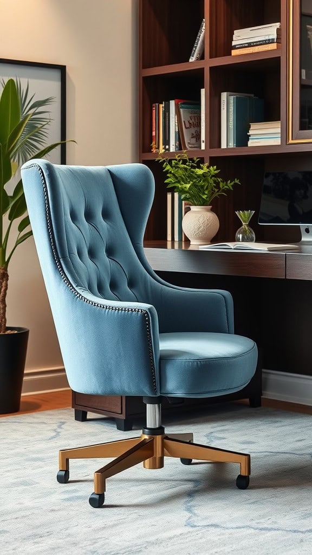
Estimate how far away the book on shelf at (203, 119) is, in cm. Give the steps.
Edges: (202, 88), (203, 149)
Physical span ~ 29.2 cm
Apparent span = sqrt((203 - 202)**2 + (149 - 88)**2) = 61 px
Focal length ~ 810 px
Distance from the camera = focal length * physical span / apparent span = 810 * 29.2 / 61 = 387.7 cm
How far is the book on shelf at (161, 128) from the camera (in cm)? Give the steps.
Edges: (160, 103), (161, 152)
Physical span ~ 24.8 cm
Apparent span = sqrt((161 - 160)**2 + (152 - 103)**2) = 49 px
Distance from the camera = focal length * physical span / apparent span = 810 * 24.8 / 49 = 410.0 cm
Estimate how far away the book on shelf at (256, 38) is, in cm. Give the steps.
Edges: (232, 38), (280, 35)
Physical span ~ 21.2 cm
Apparent span = sqrt((280 - 232)**2 + (38 - 35)**2) = 48 px
Distance from the camera = focal length * physical span / apparent span = 810 * 21.2 / 48 = 357.8 cm
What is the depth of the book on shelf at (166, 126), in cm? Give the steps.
Edges: (166, 101), (166, 151)
Physical span ~ 25.1 cm
Apparent span = 151 - 101 = 50 px
Distance from the camera = focal length * physical span / apparent span = 810 * 25.1 / 50 = 406.6 cm
